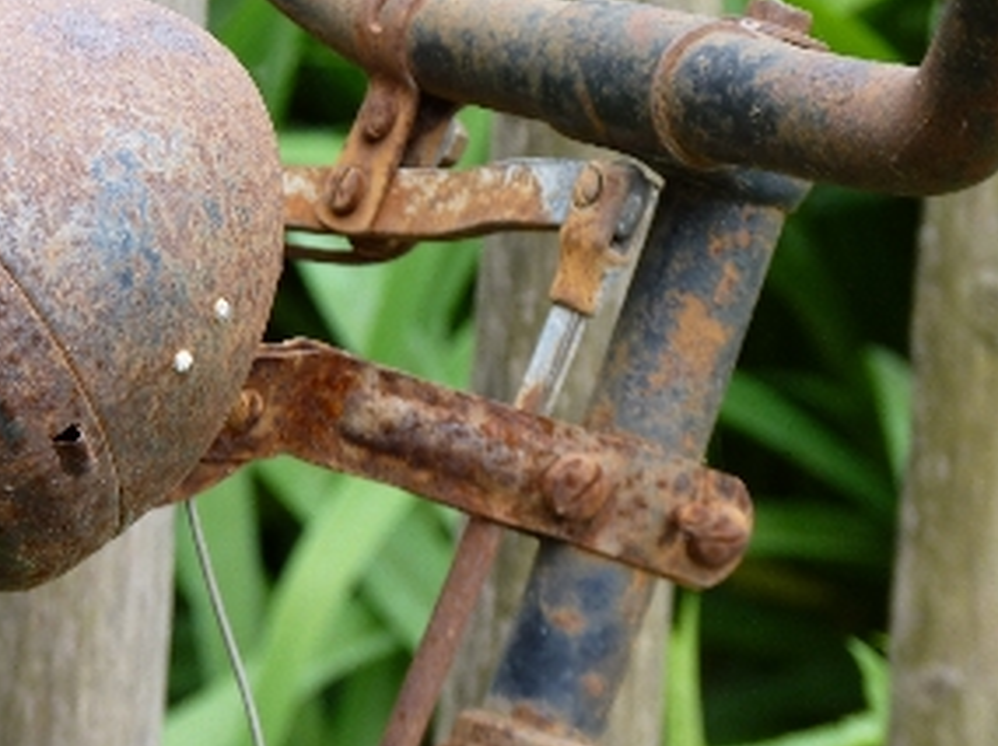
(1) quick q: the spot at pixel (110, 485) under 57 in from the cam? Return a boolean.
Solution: true
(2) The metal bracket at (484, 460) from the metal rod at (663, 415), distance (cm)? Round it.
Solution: Around 3 cm, point to point.
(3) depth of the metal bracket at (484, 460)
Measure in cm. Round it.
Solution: 69 cm or so.
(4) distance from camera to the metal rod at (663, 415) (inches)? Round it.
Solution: I'd say 27 in.
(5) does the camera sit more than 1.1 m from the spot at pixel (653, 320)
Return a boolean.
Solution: false
